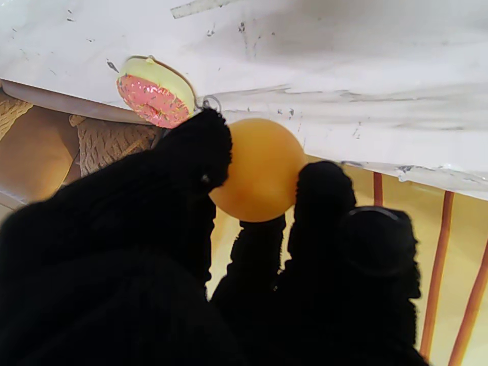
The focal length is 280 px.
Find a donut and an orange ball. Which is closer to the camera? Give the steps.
Donut: at (155, 92), depth ≈ 26.4 cm
Orange ball: at (254, 196), depth ≈ 11.4 cm
Comparison: 11.4 < 26.4
Answer: orange ball
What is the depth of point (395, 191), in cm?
39.6
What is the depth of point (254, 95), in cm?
27.0
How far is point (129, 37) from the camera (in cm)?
24.4
